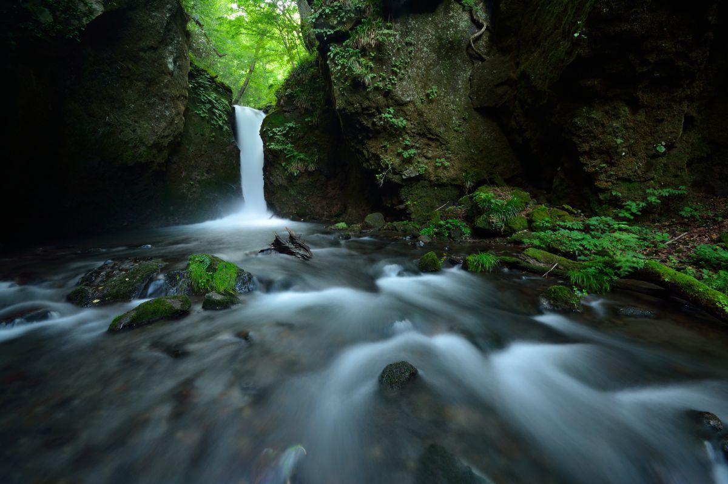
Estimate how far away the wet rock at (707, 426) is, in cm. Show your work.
Edge pixels: (686, 413), (724, 430)
True size ≈ 26.0 cm
Size in pixels = √((724 − 686)² + (430 − 413)²) = 42 px
Focal length ≈ 290 px
Distance = focal length × true size / size in pixels = 290 × 26.0 / 42 = 179.5 cm
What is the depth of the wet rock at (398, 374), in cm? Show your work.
Edge pixels: (379, 385), (413, 365)
True size ≈ 31.6 cm
Size in pixels = √((413 − 379)² + (385 − 365)²) = 39 px
Distance = focal length × true size / size in pixels = 290 × 31.6 / 39 = 235.0 cm
